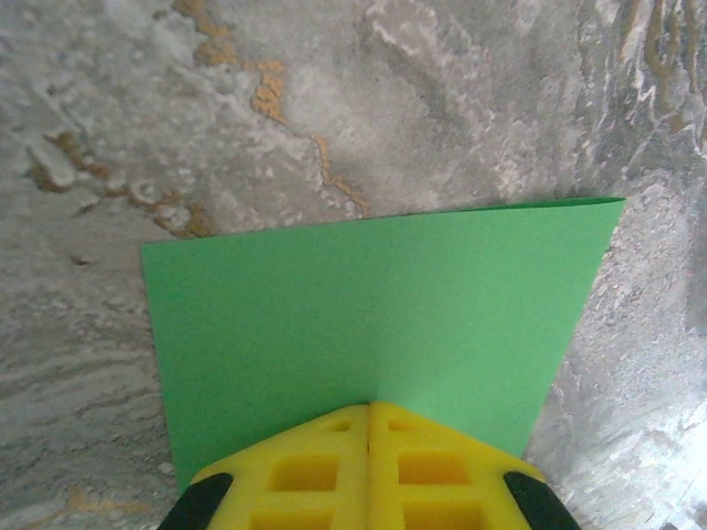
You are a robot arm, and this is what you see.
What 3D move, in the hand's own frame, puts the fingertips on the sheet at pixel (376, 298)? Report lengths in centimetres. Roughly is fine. Measured from the fingertips in the gripper frame, the sheet at pixel (376, 298) lies 0 cm right, 3 cm up and 0 cm back.
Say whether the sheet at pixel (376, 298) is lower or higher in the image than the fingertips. The sheet at pixel (376, 298) is higher in the image.
